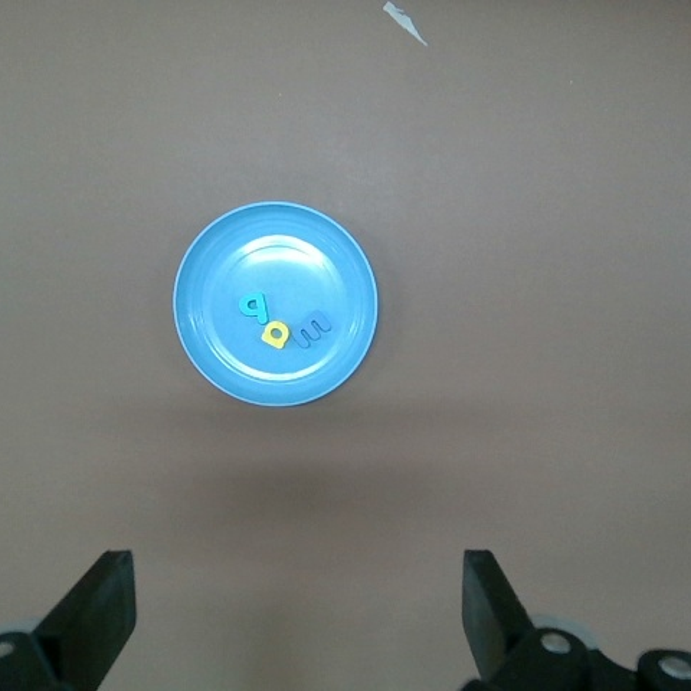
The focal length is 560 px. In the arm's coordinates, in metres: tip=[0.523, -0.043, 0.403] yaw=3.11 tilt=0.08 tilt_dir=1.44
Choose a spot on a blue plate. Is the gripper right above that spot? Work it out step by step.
Blue plate: pixel (218, 362)
Where the gripper would land: (328, 348)
Gap right in the picture ≈ -0.110 m
Gap up in the picture ≈ -0.009 m
Picture right, in the arm's axes = (cos(yaw), sin(yaw)) = (cos(3.11), sin(3.11)) = (-1.000, 0.032)
Picture up, in the arm's axes = (-sin(yaw), cos(yaw)) = (-0.032, -1.000)
Move = gap right × picture right + gap up × picture up = -0.110 × (-1.000, 0.032) + (-0.009) × (-0.032, -1.000) = (0.110, 0.005) m
Target = tip + move = (0.523, -0.043) + (0.110, 0.005) = (0.633, -0.038) m
Length of the move = √(0.110² + 0.005²) = 0.110 m
Lined up (within 0.02 m)? 0.110 ≥ 0.02, so no
